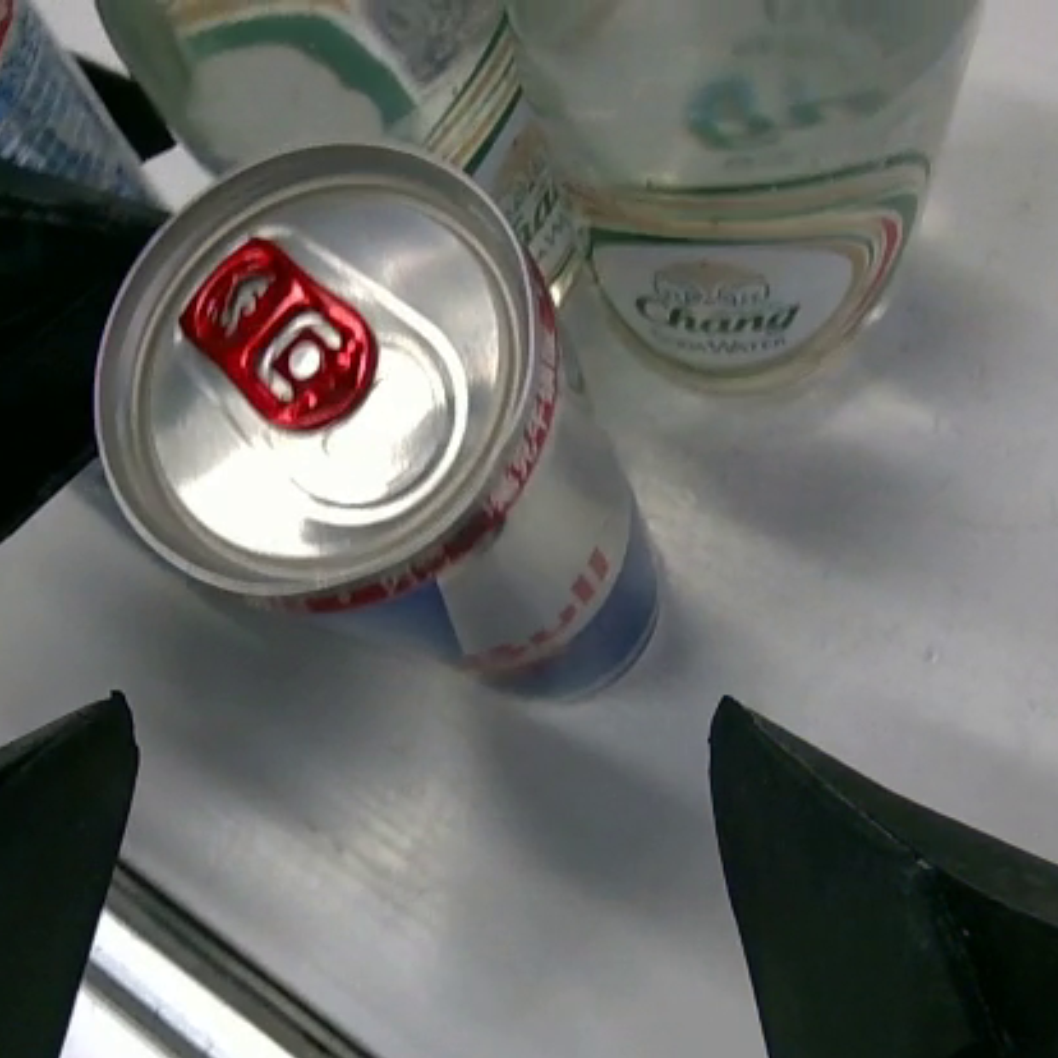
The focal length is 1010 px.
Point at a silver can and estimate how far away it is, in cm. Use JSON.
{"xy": [348, 435], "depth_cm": 11.0}
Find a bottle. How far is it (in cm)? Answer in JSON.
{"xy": [742, 141], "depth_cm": 12.9}
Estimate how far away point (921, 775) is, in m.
0.203
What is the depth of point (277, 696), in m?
0.247
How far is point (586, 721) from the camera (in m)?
0.224
